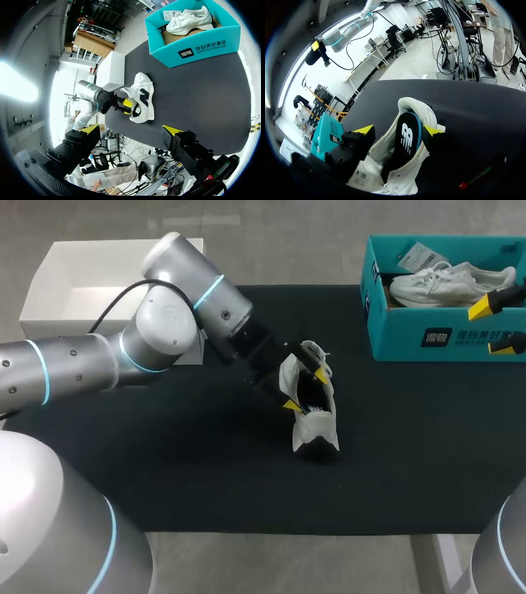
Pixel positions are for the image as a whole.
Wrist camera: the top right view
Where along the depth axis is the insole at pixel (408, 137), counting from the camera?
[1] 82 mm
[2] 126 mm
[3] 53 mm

2

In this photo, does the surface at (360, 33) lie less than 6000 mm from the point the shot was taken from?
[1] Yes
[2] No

1

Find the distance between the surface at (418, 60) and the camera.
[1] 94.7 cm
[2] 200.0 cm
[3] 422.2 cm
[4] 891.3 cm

2

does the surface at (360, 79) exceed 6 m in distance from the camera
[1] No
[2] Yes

1

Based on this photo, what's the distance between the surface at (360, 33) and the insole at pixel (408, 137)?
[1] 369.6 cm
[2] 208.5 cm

1

